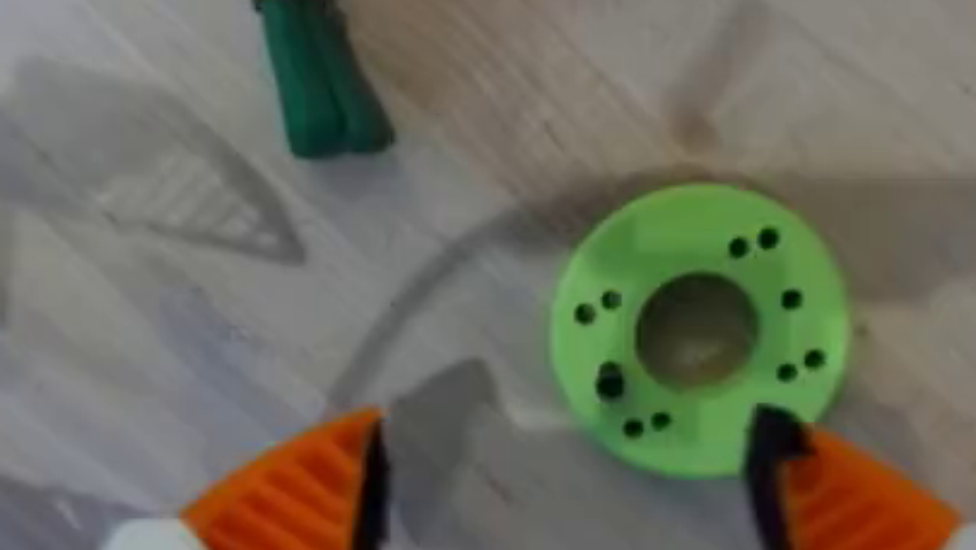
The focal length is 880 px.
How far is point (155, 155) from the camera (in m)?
0.280
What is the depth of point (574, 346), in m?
0.261
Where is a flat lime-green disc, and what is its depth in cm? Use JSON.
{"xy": [712, 425], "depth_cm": 26.4}
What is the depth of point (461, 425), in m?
0.289
